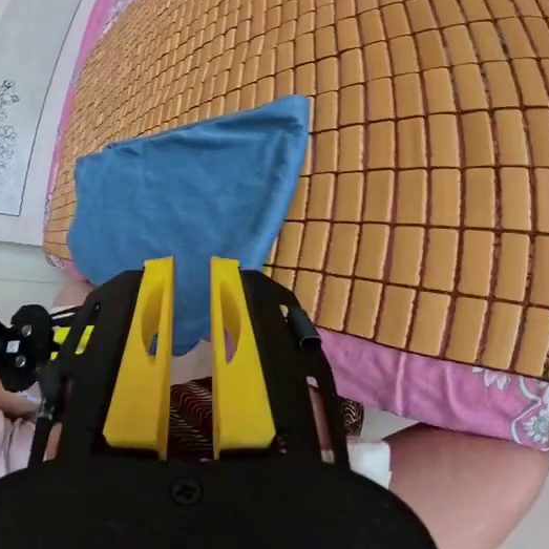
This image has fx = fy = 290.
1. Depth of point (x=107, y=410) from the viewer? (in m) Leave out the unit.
0.058
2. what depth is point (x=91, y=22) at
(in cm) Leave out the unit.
80.9
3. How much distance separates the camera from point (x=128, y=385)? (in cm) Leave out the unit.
6.4
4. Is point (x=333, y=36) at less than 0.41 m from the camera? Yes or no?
Yes
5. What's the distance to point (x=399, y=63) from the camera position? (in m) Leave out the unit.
0.200
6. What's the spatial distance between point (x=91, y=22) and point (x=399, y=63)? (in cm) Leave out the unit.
138.2
